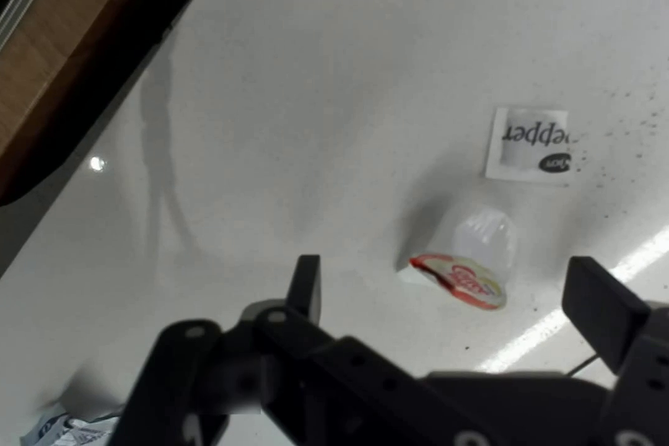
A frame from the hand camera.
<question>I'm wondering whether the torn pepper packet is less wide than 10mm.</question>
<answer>no</answer>
